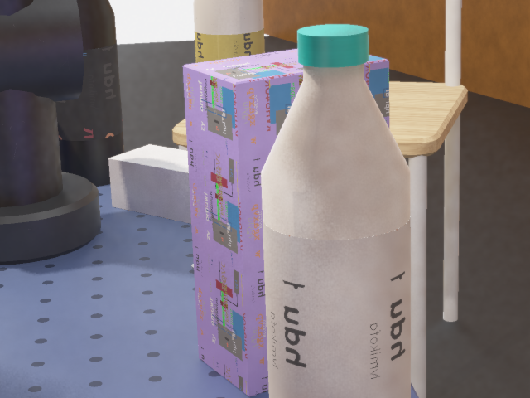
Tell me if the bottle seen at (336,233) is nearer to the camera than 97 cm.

yep

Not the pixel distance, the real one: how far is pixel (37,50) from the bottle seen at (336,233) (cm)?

38.7

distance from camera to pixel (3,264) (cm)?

86.6

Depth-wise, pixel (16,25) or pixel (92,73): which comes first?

pixel (16,25)

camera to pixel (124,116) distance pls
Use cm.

413.5

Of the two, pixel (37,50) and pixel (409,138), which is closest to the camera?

pixel (37,50)

